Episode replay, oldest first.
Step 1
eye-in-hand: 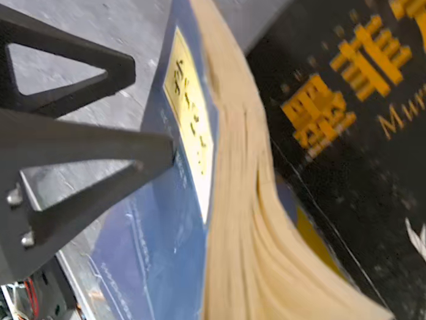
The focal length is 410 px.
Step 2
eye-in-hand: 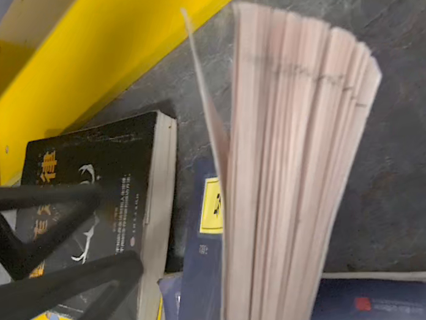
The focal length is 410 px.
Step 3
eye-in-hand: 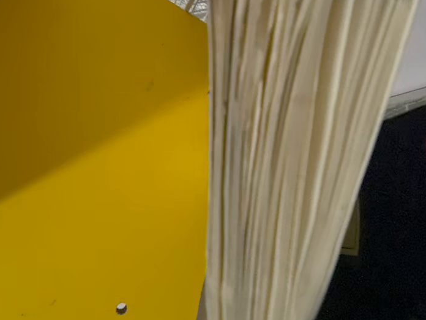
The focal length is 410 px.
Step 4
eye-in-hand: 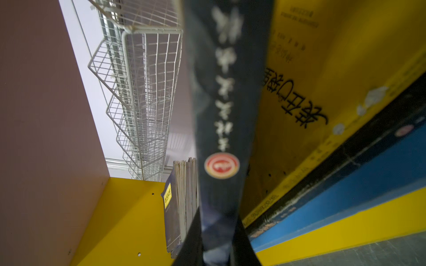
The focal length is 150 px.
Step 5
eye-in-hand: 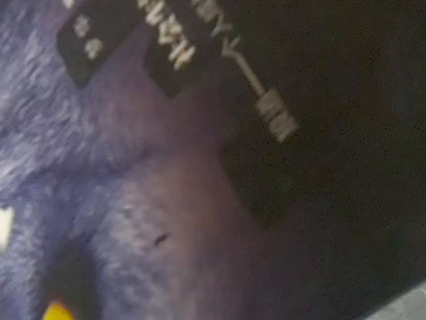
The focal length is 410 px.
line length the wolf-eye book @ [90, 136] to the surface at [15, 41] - 3.2 centimetres
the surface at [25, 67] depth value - 10.3 centimetres
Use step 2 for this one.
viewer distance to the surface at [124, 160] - 31.1 centimetres
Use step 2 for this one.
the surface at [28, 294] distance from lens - 18.9 centimetres
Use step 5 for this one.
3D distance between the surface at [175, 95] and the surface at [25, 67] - 4.2 centimetres
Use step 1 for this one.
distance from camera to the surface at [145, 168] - 17.6 centimetres
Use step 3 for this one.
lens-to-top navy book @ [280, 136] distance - 7.3 centimetres
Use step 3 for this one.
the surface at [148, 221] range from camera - 23.9 centimetres
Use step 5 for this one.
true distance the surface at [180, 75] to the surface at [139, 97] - 1.1 centimetres
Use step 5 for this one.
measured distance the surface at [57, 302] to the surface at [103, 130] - 3.7 centimetres
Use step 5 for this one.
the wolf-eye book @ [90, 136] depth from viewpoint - 9.4 centimetres
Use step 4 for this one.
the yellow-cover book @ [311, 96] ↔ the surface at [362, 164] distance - 4.3 centimetres
